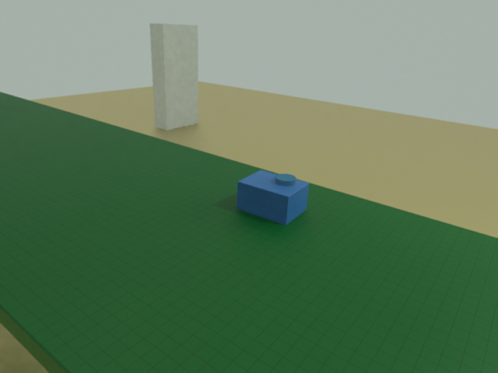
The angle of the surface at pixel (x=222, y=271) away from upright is 90 degrees.
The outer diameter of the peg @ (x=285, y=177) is 34mm.
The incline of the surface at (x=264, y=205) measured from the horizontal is 90 degrees.
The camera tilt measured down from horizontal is 23 degrees.
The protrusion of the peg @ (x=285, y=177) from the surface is 9mm.
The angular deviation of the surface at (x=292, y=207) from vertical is 0 degrees.
